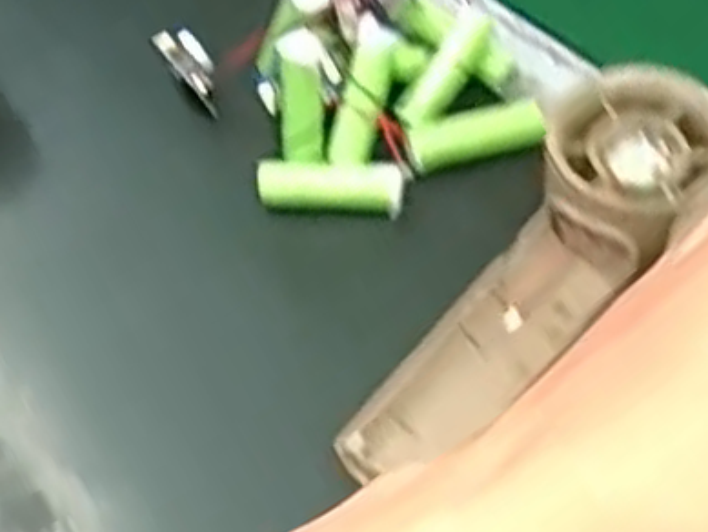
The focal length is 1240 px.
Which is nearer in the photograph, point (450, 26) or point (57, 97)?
point (450, 26)

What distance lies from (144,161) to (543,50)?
0.353 m

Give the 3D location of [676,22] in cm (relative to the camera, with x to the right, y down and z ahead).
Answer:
(30.7, -23.2, 117.0)

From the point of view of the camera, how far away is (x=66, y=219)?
80.0 cm

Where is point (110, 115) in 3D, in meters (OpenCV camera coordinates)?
(-0.145, -0.090, 0.746)

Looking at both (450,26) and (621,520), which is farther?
(450,26)

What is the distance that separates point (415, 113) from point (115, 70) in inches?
12.72

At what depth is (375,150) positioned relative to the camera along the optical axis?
17.59 inches

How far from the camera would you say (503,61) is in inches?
18.19

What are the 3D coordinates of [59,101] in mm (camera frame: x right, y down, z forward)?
(-171, -96, 728)

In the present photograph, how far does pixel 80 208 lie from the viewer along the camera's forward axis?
79.7 cm

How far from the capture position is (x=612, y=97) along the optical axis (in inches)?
15.27

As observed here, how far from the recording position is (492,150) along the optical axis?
0.445 metres

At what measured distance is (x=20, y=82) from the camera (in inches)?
27.97

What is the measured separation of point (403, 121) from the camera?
17.41 inches

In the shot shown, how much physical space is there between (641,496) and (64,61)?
1.834ft

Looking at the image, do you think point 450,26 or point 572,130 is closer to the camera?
point 572,130

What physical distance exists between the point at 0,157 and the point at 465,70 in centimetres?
20.6

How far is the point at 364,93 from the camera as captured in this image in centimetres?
44.0

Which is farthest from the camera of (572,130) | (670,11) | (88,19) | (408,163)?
(670,11)

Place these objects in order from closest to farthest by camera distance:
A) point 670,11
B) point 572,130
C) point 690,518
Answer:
point 690,518
point 572,130
point 670,11

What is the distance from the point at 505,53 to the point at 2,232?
0.446 meters
